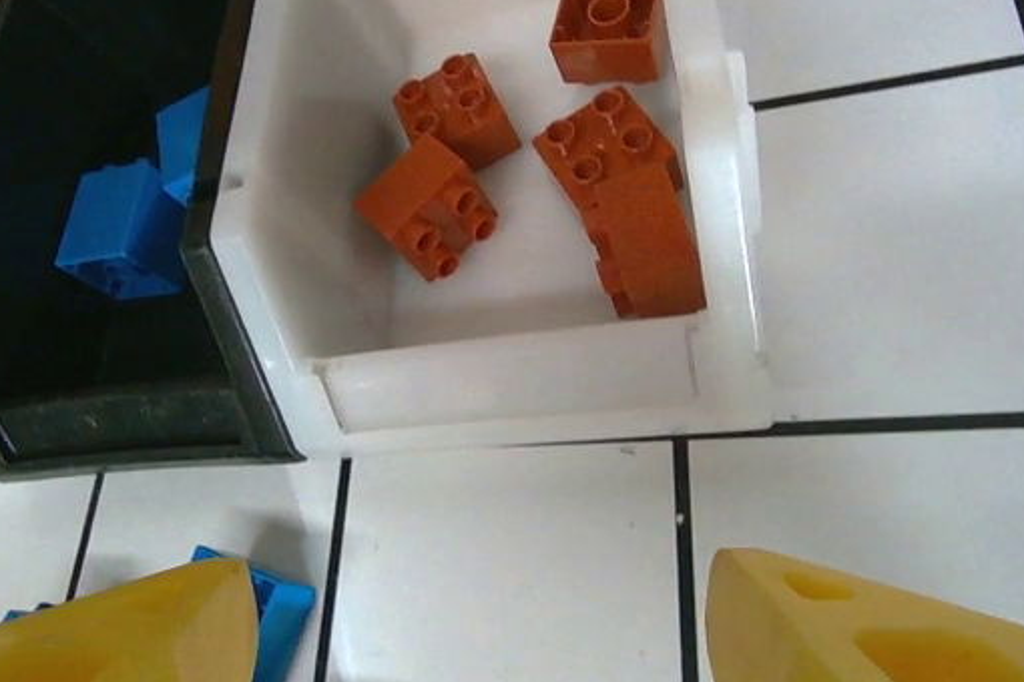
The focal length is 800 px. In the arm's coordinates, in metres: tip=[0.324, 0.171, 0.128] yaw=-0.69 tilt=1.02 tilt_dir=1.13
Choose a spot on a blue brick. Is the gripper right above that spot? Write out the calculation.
Blue brick: at (123, 231)
Where the gripper would land: (661, 668)
Offset right in the picture ≈ -0.158 m
Offset up in the picture ≈ 0.142 m
Picture right, in the arm's axes = (cos(yaw), sin(yaw)) = (cos(-0.69), sin(-0.69)) = (0.771, -0.637)
Picture up, in the arm's axes = (-sin(yaw), cos(yaw)) = (0.637, 0.771)
Move = offset right * picture right + offset up * picture up = -0.158 * (0.771, -0.637) + 0.142 * (0.637, 0.771) = (-0.031, 0.210) m
Target = tip + move = (0.324, 0.171) + (-0.031, 0.210) = (0.293, 0.381) m
Distance to move = sqrt((-0.031)^2 + 0.210^2) = 0.212 m
Lined up (within 0.02 m)? 0.212 >= 0.02, so no
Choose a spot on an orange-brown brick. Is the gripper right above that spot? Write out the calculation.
Orange-brown brick: at (452, 105)
Where the gripper would land: (661, 668)
Offset right in the picture ≈ -0.039 m
Offset up in the picture ≈ 0.165 m
Picture right, in the arm's axes = (cos(yaw), sin(yaw)) = (cos(-0.69), sin(-0.69)) = (0.771, -0.637)
Picture up, in the arm's axes = (-sin(yaw), cos(yaw)) = (0.637, 0.771)
Move = offset right * picture right + offset up * picture up = -0.039 * (0.771, -0.637) + 0.165 * (0.637, 0.771) = (0.075, 0.152) m
Target = tip + move = (0.324, 0.171) + (0.075, 0.152) = (0.399, 0.323) m
Distance to move = sqrt(0.075^2 + 0.152^2) = 0.169 m
Lined up (within 0.02 m)? 0.169 >= 0.02, so no
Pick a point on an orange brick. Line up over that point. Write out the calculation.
Orange brick: at (609, 137)
Where the gripper would land: (661, 668)
Offset right in the picture ≈ 0.009 m (measured in the arm's xy plane; from this camera angle, the point appears left of the landing spot)
Offset up in the picture ≈ 0.137 m
Picture right, in the arm's axes = (cos(yaw), sin(yaw)) = (cos(-0.69), sin(-0.69)) = (0.771, -0.637)
Picture up, in the arm's axes = (-sin(yaw), cos(yaw)) = (0.637, 0.771)
Move = offset right * picture right + offset up * picture up = 0.009 * (0.771, -0.637) + 0.137 * (0.637, 0.771) = (0.094, 0.100) m
Target = tip + move = (0.324, 0.171) + (0.094, 0.100) = (0.418, 0.271) m
Distance to move = sqrt(0.094^2 + 0.100^2) = 0.137 m
Already lined up (within 0.02 m)? 0.137 >= 0.02, so no
